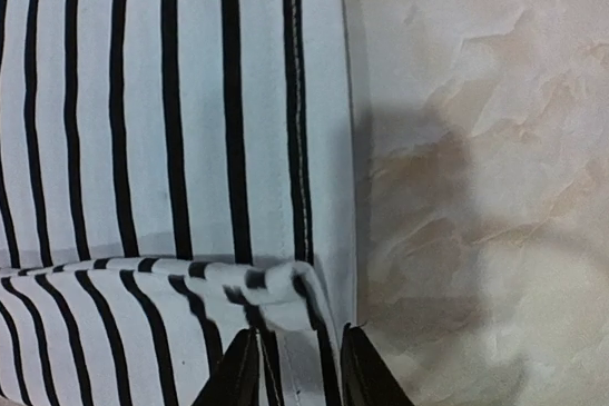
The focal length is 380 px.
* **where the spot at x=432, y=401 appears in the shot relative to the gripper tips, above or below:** Below
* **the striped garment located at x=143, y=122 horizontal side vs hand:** Left
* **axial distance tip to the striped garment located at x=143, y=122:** 38 mm
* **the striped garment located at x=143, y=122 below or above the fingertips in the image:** Above
